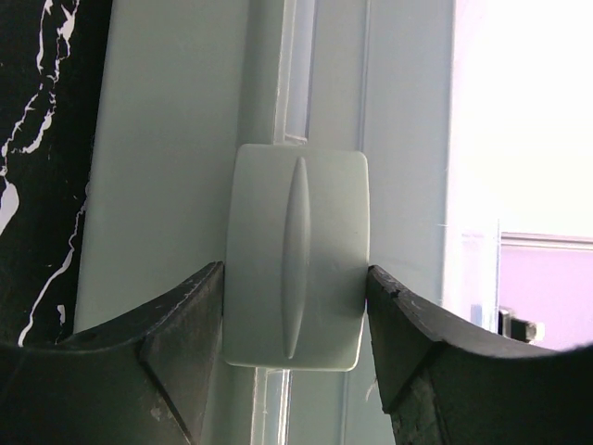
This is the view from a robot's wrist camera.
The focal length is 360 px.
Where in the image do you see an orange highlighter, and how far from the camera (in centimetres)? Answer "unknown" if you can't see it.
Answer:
unknown
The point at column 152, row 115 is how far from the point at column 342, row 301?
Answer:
They're about 13.3 centimeters apart.
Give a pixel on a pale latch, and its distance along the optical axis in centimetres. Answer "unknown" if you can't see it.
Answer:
column 296, row 256, 13.9 centimeters
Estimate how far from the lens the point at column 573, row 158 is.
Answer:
It's roughly 89.9 centimeters from the lens.
